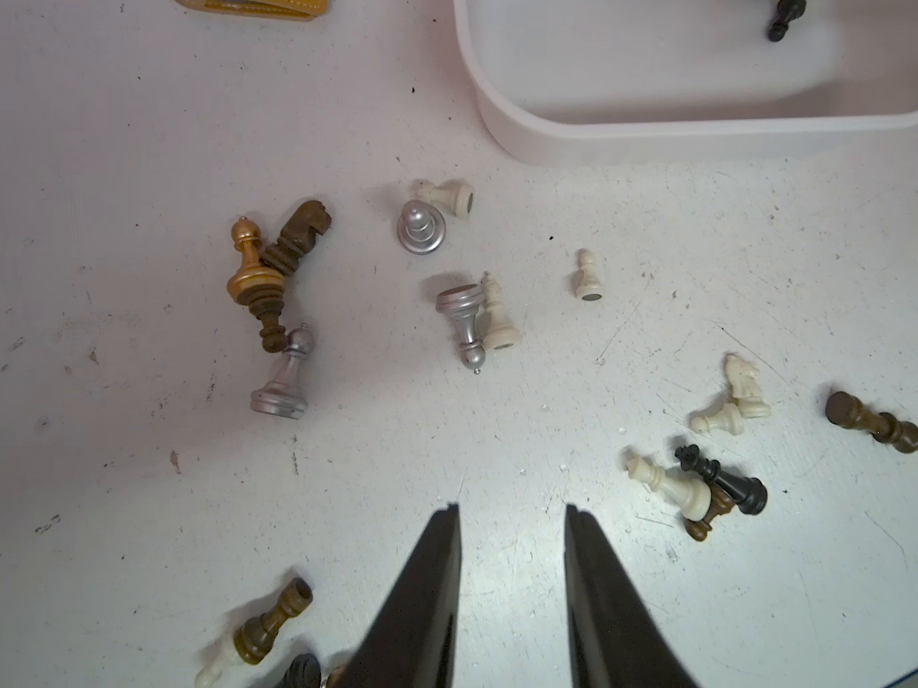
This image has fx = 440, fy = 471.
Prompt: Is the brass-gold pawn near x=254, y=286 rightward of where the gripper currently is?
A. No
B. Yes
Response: A

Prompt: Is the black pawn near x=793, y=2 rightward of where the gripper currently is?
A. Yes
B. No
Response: A

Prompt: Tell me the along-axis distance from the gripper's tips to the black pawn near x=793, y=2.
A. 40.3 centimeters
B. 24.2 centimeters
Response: B

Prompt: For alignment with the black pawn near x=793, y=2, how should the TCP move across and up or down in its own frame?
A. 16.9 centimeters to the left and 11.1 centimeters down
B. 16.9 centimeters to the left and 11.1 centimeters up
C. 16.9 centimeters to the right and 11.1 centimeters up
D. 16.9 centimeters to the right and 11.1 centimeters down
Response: C

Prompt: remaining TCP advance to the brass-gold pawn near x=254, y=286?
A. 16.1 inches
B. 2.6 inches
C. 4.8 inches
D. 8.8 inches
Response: C

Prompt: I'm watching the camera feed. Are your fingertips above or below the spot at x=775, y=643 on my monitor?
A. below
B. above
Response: B

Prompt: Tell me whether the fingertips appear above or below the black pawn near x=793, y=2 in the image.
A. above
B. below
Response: B

